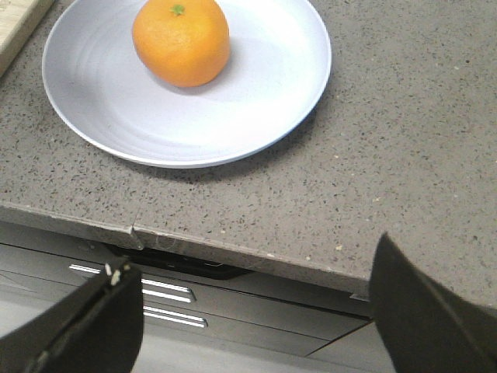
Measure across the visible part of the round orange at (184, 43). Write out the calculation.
Real size ~ 7.1 cm
Endpoints: (134, 43), (229, 43)
Apparent size = 229 - 134 = 95 px
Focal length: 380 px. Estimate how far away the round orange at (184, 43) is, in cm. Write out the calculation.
Distance = focal length * real size / apparent size = 380 * 7.1 / 95 = 28.4 cm
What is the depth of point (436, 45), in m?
0.355
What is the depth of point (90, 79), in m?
0.327
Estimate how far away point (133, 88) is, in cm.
32.5
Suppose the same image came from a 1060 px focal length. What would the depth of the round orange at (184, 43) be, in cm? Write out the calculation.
Distance = focal length * real size / apparent size = 1060 * 7.1 / 95 = 79.2 cm
